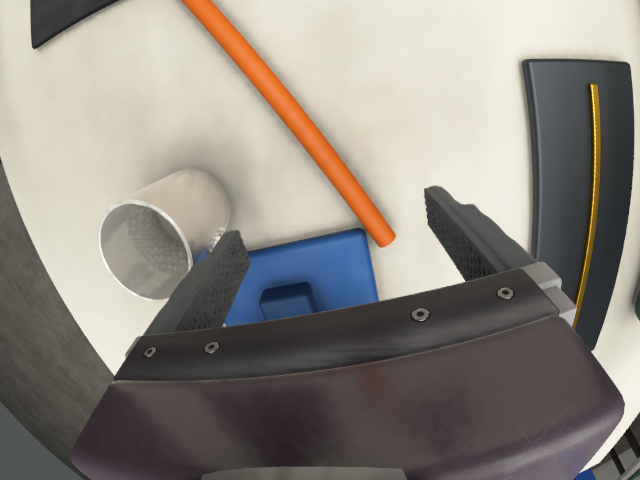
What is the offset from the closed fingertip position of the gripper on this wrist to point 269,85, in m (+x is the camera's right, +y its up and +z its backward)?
(-0.040, 0.091, -0.001)

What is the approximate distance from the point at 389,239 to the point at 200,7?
8.36 inches

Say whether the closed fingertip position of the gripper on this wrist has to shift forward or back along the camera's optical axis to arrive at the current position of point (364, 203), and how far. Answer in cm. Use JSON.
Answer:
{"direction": "forward", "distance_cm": 3.3}

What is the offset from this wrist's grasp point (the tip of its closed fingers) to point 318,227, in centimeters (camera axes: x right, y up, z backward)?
(-0.9, 0.2, -5.9)

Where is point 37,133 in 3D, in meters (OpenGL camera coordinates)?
(-0.274, 0.103, -0.211)

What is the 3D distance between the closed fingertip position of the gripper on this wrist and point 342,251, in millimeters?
54

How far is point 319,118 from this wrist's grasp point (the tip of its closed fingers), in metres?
0.080

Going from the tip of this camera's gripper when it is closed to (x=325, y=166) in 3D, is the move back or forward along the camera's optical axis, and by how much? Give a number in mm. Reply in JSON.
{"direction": "forward", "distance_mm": 23}

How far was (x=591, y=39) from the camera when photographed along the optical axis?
161 millimetres

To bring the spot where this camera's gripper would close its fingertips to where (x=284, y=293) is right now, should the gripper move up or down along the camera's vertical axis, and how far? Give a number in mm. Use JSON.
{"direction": "down", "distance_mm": 48}

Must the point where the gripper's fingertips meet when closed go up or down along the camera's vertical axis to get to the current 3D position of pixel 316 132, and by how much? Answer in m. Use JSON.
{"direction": "up", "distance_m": 0.063}

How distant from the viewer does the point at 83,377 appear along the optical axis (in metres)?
1.703

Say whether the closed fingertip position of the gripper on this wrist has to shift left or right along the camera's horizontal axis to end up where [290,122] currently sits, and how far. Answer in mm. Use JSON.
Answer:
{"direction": "left", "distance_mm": 27}

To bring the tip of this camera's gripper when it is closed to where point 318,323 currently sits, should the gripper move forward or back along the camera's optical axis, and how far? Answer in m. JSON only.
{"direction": "back", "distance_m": 0.112}

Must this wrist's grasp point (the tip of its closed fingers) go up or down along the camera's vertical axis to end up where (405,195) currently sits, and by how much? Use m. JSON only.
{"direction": "up", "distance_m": 0.026}

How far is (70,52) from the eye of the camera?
7.15 inches

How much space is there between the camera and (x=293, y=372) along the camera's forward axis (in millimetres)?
61

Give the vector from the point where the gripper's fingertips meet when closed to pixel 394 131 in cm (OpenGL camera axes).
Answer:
(4.5, 6.8, -2.5)
